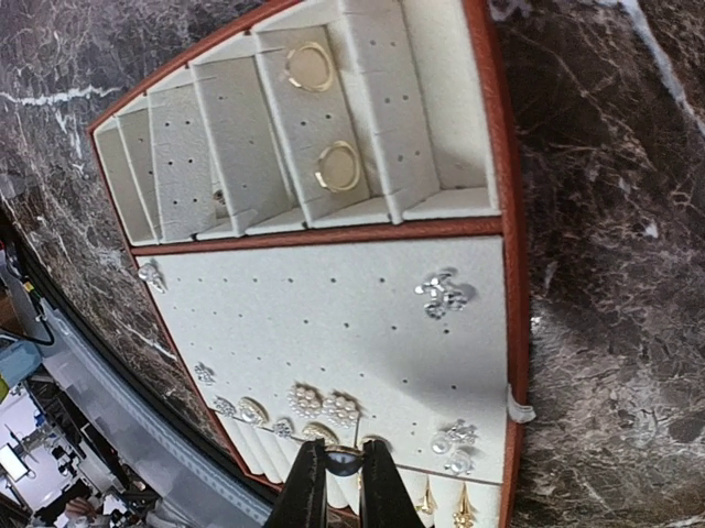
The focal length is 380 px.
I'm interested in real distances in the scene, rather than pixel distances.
As the crow flies, the spot at (225, 153) to the spot at (446, 310) is 7.3 cm.
As the crow flies, the spot at (214, 103) to the spot at (258, 383) is 10.4 cm.
As the crow flies, the spot at (369, 407) to the spot at (29, 183) is 34.9 cm.
Comparing the spot at (446, 310) with the spot at (369, 407), the object at greater depth is the spot at (369, 407).
